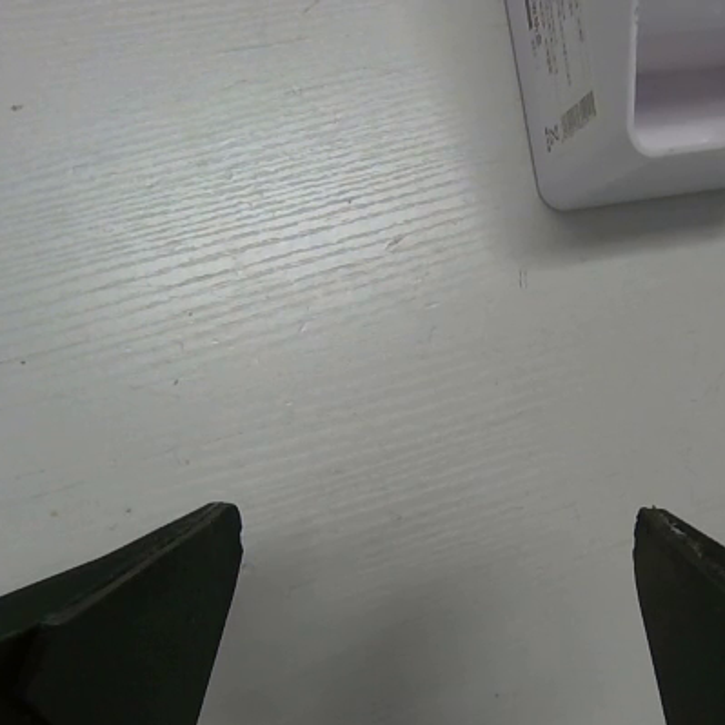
How far is the white container seen at 656,99 displaced sideways from the gripper fingers? No need to be exact. -> 80 millimetres right
find the forward offset of the barcode seen at 584,113 from the fingertips along the gripper's pointing direction
No need to be exact. -> about 130 millimetres
Do I correct left or right to get aligned with the barcode seen at 584,113? -> right
What's the distance from my viewpoint to the white container seen at 656,99? No need to be exact. -> about 271 millimetres
